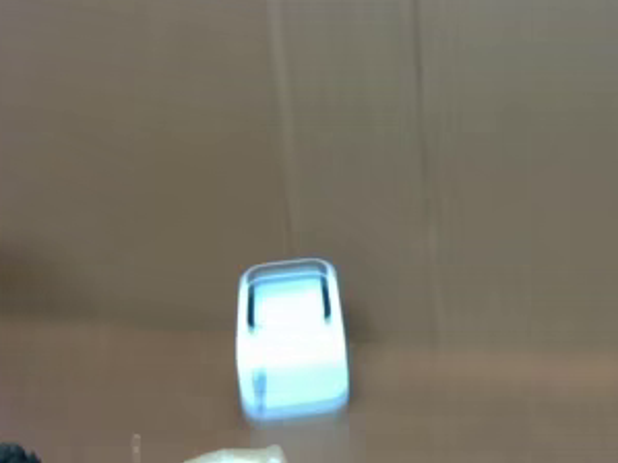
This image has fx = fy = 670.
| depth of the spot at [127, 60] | 73.1 cm |
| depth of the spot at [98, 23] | 73.2 cm |
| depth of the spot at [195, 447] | 53.7 cm |
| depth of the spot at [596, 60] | 53.7 cm |
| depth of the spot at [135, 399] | 63.0 cm |
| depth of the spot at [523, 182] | 58.9 cm |
